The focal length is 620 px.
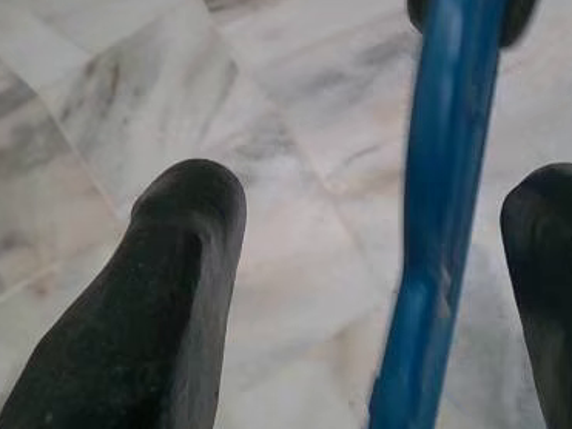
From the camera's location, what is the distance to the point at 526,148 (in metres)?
0.814

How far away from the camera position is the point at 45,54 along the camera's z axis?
3.724ft

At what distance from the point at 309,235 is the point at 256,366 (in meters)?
0.184

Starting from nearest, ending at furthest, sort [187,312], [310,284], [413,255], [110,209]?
[187,312]
[413,255]
[310,284]
[110,209]

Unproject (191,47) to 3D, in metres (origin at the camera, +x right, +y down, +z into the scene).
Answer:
(-0.153, -0.278, 1.038)

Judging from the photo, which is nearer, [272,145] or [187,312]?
[187,312]

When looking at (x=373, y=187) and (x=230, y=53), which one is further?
(x=230, y=53)

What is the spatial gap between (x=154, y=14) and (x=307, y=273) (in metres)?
0.557

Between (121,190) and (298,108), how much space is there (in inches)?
11.83

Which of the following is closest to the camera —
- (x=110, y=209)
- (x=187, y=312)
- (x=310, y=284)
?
(x=187, y=312)

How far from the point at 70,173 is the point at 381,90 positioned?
0.512 m

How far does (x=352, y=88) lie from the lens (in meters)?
0.919

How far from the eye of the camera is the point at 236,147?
3.095ft

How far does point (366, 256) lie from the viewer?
0.827 meters

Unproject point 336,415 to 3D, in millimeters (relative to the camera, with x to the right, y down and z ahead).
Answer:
(65, 244, 773)

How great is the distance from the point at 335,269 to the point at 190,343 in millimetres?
772

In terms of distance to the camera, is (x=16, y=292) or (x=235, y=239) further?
(x=16, y=292)

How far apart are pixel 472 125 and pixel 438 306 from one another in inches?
1.02

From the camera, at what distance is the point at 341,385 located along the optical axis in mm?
783

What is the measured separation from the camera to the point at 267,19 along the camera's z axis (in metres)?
1.011

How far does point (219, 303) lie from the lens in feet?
0.289

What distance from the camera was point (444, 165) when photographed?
0.280 feet

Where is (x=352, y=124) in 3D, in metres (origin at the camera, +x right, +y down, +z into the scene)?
(0.100, -0.131, 0.900)
